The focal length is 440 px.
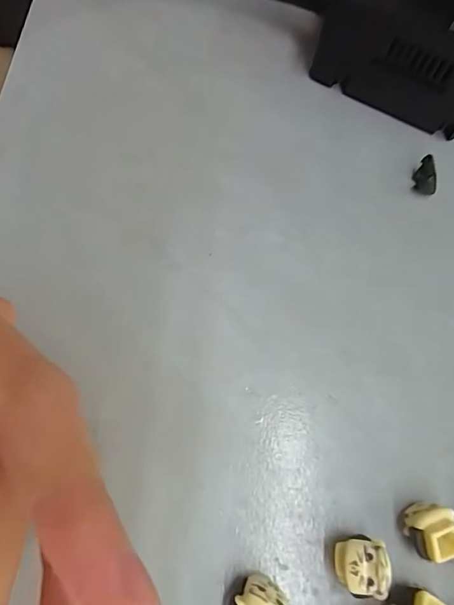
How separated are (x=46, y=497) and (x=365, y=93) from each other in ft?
0.70

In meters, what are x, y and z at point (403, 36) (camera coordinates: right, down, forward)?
(0.074, -0.111, 0.182)

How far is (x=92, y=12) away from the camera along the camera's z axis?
0.687 ft

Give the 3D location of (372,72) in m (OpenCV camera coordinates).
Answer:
(0.066, -0.104, 0.198)

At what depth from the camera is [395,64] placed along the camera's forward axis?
190mm

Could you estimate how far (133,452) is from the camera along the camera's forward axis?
143mm

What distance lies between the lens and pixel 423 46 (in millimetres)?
180

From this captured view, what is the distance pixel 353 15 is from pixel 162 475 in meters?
0.20

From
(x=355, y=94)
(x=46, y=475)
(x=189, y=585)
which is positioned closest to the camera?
(x=46, y=475)

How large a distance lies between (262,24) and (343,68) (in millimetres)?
58

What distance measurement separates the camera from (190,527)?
138 mm

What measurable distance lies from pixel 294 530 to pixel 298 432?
0.101 feet

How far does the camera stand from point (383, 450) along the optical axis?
5.99 inches

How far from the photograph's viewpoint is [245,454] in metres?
0.15

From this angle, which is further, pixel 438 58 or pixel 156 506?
pixel 438 58

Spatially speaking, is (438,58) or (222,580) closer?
(222,580)

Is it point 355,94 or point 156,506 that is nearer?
point 156,506

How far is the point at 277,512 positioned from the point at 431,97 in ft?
0.61

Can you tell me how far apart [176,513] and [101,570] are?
0.08m

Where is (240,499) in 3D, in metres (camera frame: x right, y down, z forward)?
(0.004, 0.065, 0.143)

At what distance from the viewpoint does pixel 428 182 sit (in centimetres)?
18.7

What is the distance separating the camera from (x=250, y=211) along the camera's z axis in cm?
18.4

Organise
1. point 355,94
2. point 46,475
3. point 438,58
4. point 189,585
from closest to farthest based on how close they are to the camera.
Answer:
point 46,475 → point 189,585 → point 438,58 → point 355,94
